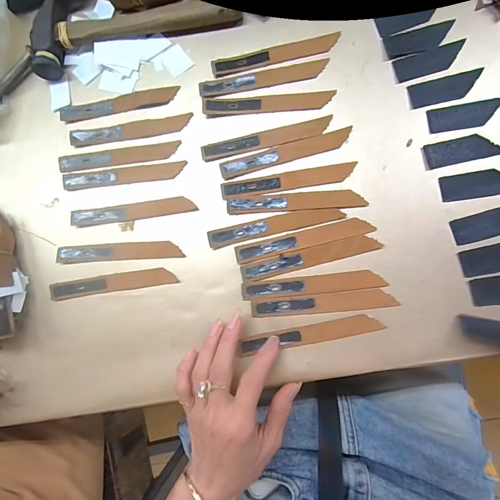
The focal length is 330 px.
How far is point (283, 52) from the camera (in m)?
0.32
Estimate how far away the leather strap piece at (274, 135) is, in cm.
31.0
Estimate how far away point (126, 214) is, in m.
0.32
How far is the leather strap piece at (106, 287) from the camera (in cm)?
31.4
